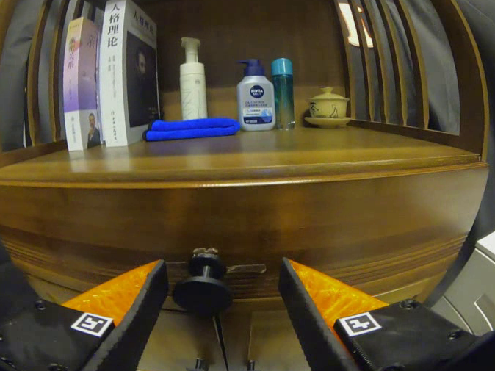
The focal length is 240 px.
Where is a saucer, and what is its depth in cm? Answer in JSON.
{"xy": [328, 123], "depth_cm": 38.0}
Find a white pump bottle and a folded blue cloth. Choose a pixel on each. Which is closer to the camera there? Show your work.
White pump bottle: pixel (192, 83), depth ≈ 36.6 cm
Folded blue cloth: pixel (192, 128), depth ≈ 33.1 cm
Depths: 33.1 < 36.6
Answer: folded blue cloth
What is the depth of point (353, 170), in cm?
14.2
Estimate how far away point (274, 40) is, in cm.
42.7
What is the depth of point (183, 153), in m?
0.215
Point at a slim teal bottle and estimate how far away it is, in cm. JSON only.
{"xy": [282, 90], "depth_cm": 36.9}
